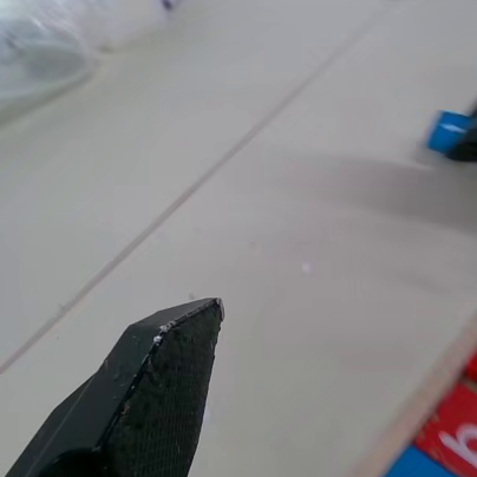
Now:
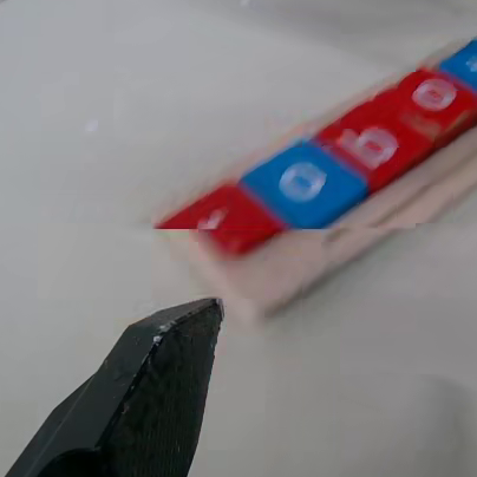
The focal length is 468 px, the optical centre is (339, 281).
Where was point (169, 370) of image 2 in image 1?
on the gripper
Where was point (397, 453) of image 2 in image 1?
out of view
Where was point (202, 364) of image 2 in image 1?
on the gripper
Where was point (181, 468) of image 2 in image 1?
on the gripper
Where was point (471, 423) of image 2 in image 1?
out of view
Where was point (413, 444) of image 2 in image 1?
out of view
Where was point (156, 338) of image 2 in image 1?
on the gripper
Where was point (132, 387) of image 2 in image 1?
on the gripper
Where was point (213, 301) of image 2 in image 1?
on the gripper
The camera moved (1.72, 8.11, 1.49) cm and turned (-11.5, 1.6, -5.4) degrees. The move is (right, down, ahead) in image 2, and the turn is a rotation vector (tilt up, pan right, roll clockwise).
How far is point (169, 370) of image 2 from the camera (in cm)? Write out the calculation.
Match in image 1: it moves with the camera, so can't triangulate
Depth ≈ 7.3 cm
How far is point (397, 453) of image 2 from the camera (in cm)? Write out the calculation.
Match in image 1: out of view, so can't triangulate
Depth ≈ 11.1 cm
